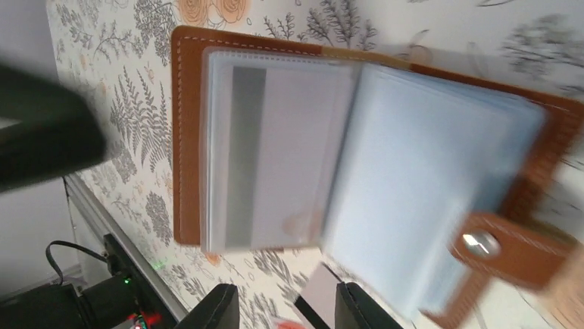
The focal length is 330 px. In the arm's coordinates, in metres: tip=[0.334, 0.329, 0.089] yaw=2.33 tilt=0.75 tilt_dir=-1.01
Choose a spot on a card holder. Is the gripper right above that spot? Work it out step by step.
Card holder: pixel (536, 246)
Spot straight below the gripper: (388, 232)
Gap right in the image ≈ 0.049 m
Gap up in the image ≈ 0.011 m, after correcting for the viewing angle (in raw pixels, the point is below the landing spot)
Image right, in the arm's axes = (cos(yaw), sin(yaw)) = (cos(2.33), sin(2.33)) = (-0.688, 0.725)
Image up, in the arm's axes = (-sin(yaw), cos(yaw)) = (-0.725, -0.688)
Move = gap right × image right + gap up × image up = 0.049 × (-0.688, 0.725) + 0.011 × (-0.725, -0.688) = (-0.042, 0.028) m
Goal = tip + move = (0.334, 0.329) + (-0.042, 0.028) = (0.292, 0.357) m
Distance to move = √((-0.042)² + 0.028²) = 0.050 m
Lined up (within 0.02 m)? 0.050 ≥ 0.02, so no
